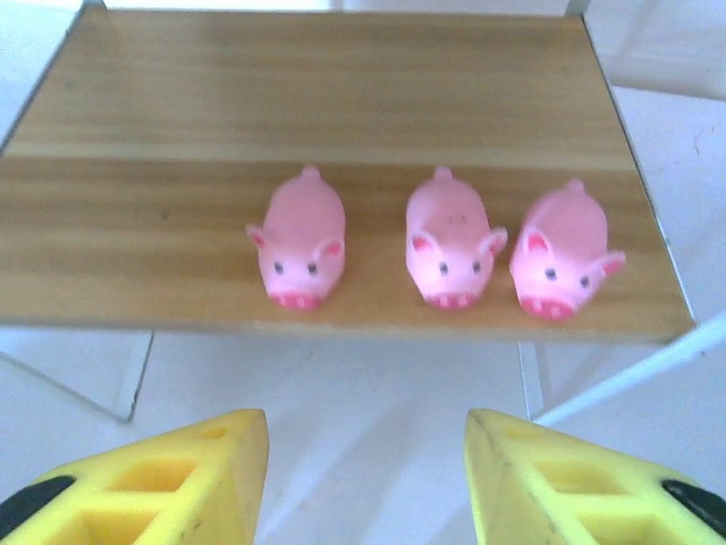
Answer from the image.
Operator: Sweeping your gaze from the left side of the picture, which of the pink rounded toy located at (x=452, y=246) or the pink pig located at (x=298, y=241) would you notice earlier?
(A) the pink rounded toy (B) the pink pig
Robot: (B)
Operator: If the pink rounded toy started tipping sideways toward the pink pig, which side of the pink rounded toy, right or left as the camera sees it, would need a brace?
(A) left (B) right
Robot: (A)
